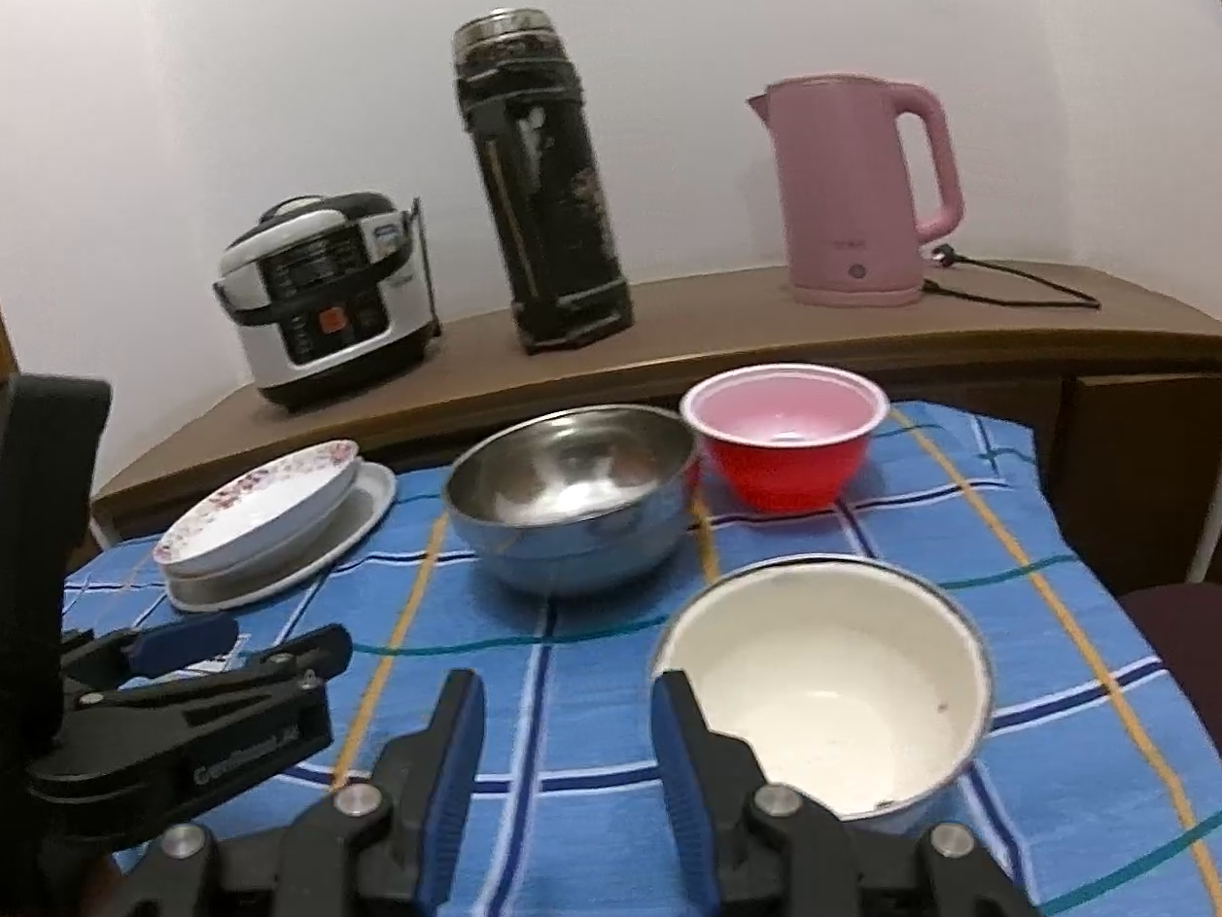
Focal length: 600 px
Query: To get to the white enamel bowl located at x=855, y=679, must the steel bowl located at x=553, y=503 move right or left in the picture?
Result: right
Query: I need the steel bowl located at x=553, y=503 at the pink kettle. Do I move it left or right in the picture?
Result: right
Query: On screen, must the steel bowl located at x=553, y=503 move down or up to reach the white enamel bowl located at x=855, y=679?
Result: down
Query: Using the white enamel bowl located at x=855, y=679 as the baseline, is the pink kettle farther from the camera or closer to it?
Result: farther
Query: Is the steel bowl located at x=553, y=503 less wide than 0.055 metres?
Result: nope
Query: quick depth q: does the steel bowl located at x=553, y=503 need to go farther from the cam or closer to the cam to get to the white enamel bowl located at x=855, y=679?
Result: closer
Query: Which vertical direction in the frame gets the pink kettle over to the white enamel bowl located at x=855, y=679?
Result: down
